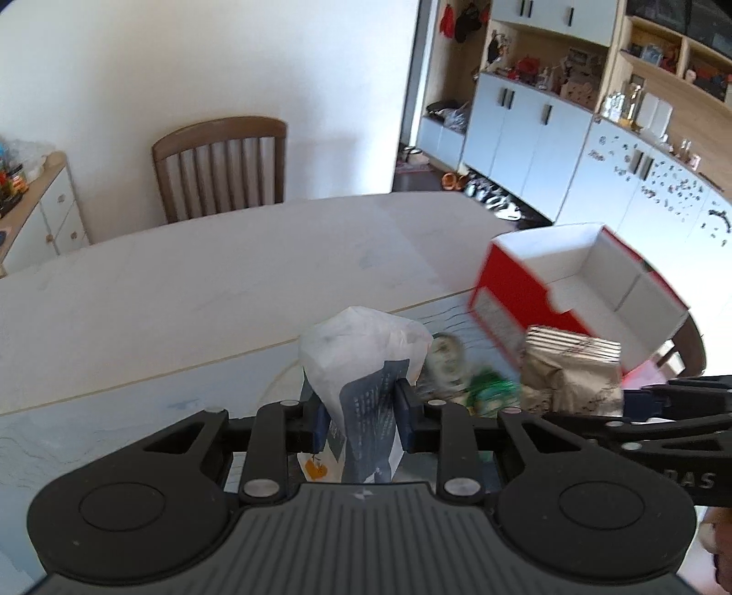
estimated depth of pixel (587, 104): 152.6 cm
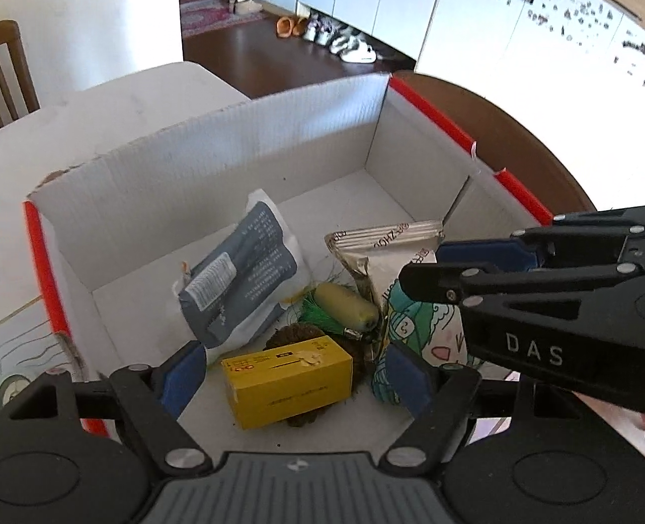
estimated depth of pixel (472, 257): 17.3 cm
